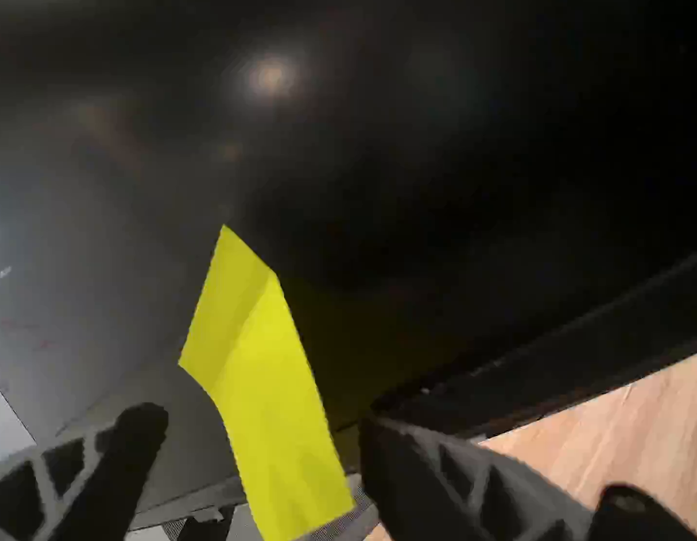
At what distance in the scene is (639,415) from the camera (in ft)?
1.605

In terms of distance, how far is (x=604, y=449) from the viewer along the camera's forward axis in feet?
1.558

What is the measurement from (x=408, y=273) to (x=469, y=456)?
3.7 centimetres

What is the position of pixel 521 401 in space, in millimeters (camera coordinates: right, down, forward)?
(31, 23, 85)

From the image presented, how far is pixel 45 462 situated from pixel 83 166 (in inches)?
4.16

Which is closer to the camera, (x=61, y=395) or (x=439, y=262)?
(x=439, y=262)

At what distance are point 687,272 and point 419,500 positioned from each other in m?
0.060

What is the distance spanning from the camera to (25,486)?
0.224 ft

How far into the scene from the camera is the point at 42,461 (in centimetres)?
7.2

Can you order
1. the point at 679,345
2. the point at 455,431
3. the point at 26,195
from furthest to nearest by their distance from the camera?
the point at 26,195
the point at 455,431
the point at 679,345

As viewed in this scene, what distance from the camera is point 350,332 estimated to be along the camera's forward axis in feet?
0.343

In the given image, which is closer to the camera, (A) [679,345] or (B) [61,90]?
(A) [679,345]

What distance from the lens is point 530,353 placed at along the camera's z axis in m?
0.081

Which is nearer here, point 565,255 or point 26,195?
point 565,255

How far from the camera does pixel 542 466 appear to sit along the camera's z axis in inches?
20.72

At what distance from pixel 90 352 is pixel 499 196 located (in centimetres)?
21.7

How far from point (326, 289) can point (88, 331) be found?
0.530ft

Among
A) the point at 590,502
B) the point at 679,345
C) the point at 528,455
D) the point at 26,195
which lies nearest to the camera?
the point at 679,345

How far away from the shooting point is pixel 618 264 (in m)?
0.069

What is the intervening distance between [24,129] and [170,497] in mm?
205

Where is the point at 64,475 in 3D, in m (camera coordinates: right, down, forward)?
(-0.051, 0.038, 0.075)

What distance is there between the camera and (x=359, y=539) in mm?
966

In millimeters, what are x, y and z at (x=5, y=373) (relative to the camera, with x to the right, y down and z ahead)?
(-346, 104, 412)
